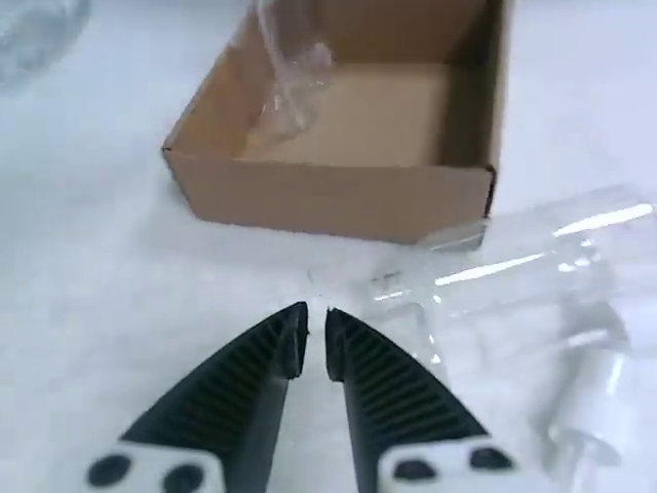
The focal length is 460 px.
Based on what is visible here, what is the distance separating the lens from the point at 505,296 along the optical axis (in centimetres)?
21.3

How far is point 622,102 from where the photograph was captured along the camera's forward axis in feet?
0.939

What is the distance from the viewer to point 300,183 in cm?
21.2

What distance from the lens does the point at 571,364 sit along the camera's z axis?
0.631ft

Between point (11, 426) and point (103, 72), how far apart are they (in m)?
0.262

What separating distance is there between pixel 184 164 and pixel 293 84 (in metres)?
0.124

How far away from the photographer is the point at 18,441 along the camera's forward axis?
19.1 cm

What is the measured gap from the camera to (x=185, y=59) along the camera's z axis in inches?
13.84

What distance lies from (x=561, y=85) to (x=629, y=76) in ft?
0.149

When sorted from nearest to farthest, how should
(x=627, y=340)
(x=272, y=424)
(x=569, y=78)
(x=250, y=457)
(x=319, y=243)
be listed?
1. (x=250, y=457)
2. (x=272, y=424)
3. (x=627, y=340)
4. (x=319, y=243)
5. (x=569, y=78)

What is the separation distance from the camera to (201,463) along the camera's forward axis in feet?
0.243

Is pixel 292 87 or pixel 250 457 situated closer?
pixel 250 457

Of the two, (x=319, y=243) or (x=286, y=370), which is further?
(x=319, y=243)

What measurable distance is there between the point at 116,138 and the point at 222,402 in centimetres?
26.3

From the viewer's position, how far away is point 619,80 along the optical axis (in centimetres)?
29.9

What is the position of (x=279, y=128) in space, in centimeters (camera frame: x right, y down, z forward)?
(-3.8, -7.6, 29.6)

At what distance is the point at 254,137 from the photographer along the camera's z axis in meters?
0.295

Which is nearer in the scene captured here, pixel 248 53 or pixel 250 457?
pixel 250 457

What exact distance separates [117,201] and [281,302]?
0.123 metres

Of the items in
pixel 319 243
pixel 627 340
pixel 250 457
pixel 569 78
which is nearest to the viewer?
pixel 250 457

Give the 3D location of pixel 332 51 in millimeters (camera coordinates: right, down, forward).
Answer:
(-5, -136, 323)

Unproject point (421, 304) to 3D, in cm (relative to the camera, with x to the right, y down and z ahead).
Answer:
(3.8, 2.7, 21.4)

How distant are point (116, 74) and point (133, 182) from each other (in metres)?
0.121
